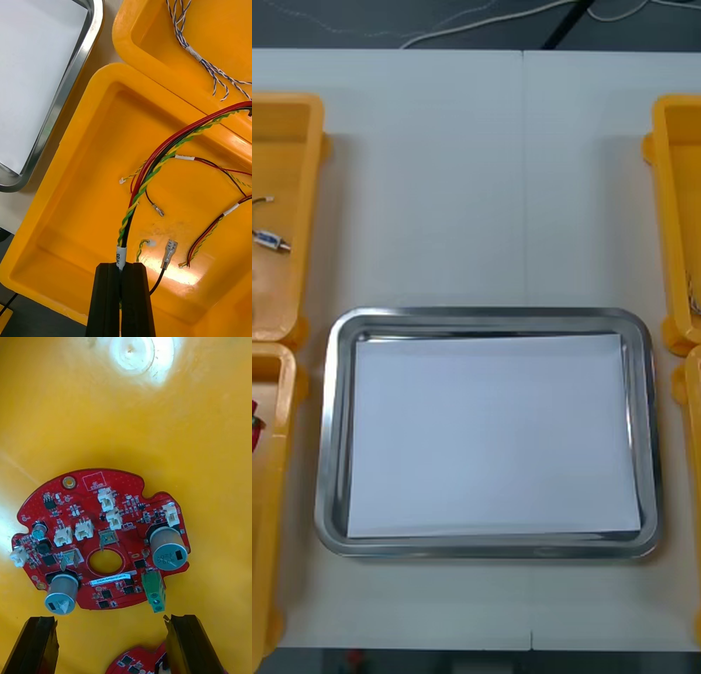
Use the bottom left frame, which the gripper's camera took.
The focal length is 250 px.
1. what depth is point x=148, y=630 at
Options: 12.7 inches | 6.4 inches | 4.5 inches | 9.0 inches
6.4 inches
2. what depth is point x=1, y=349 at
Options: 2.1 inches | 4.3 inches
4.3 inches
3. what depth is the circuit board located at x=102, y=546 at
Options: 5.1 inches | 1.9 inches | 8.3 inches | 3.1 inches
5.1 inches
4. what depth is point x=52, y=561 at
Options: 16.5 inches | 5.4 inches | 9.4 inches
5.4 inches
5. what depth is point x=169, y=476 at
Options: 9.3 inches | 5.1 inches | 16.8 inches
5.1 inches
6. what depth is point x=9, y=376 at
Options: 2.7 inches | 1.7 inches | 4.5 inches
4.5 inches
